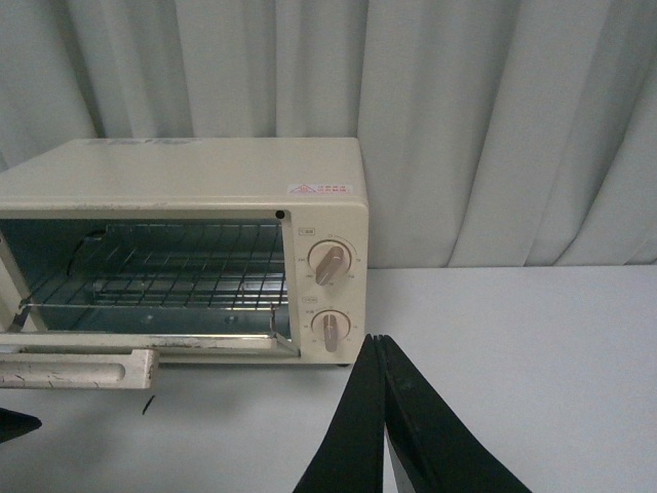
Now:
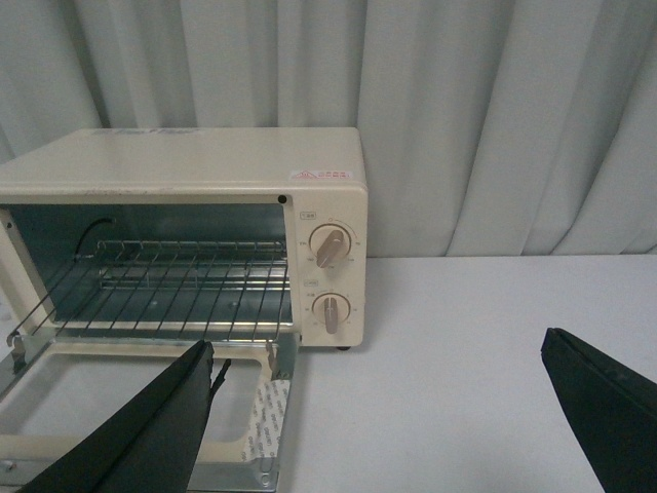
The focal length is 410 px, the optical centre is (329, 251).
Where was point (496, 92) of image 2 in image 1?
[499, 102]
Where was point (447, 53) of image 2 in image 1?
[449, 62]
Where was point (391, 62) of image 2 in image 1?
[392, 71]
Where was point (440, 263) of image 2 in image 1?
[443, 274]
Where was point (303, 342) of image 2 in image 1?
[301, 359]
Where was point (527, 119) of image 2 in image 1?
[530, 129]
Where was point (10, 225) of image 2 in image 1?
out of view
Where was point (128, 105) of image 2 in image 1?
[124, 114]
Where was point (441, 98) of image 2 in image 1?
[443, 107]
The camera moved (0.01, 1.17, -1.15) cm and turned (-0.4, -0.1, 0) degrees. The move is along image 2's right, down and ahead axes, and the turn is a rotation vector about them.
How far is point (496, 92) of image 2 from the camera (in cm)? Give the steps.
Same point in image 1: (499, 102)
Lens distortion: small
Without the rotation = (499, 102) rotated by (0.4, 0.1, 0) degrees = (500, 99)
Disparity in y = 99 − 92 = 7 px, too small to triangulate
Depth by eye ≈ 47.1 cm
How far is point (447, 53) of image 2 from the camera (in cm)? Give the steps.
Same point in image 1: (449, 62)
Lens distortion: small
Without the rotation = (449, 62) rotated by (0.4, 0.1, 0) degrees = (450, 58)
Disparity in y = 58 − 53 = 5 px, too small to triangulate
Depth by eye ≈ 46.6 cm
